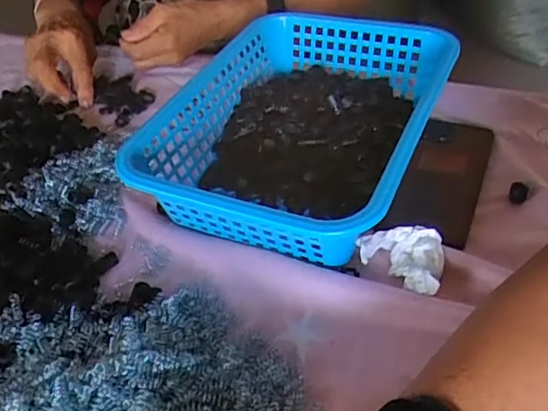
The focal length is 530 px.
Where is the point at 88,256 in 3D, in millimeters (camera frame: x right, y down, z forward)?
(-157, 43, 450)

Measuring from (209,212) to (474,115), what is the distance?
0.306 metres

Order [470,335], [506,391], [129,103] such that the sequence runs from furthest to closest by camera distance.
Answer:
[129,103] → [470,335] → [506,391]

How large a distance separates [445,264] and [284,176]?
163 millimetres

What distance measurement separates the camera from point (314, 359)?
368 millimetres

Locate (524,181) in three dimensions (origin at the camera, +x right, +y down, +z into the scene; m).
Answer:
(0.217, -0.020, 0.461)

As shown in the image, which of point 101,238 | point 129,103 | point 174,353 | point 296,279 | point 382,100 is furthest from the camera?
point 129,103

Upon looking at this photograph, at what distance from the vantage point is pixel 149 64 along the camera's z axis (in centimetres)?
64.9

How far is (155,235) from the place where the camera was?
1.526 ft

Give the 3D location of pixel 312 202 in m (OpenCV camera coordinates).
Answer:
(0.033, -0.003, 0.462)

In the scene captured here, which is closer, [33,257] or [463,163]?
[33,257]

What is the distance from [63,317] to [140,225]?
4.38 inches

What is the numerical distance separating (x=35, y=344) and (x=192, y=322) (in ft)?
0.359

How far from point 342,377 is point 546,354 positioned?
0.128 metres

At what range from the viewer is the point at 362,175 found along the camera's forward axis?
47.6 centimetres

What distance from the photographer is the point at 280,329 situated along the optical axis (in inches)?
15.14

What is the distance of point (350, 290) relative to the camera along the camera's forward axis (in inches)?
15.44

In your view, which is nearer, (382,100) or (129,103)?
(382,100)

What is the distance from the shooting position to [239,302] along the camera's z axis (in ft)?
1.312

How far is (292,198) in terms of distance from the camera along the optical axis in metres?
0.468

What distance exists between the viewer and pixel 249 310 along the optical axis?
0.393 m

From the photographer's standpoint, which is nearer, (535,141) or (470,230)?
(470,230)

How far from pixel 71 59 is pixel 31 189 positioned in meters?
0.208
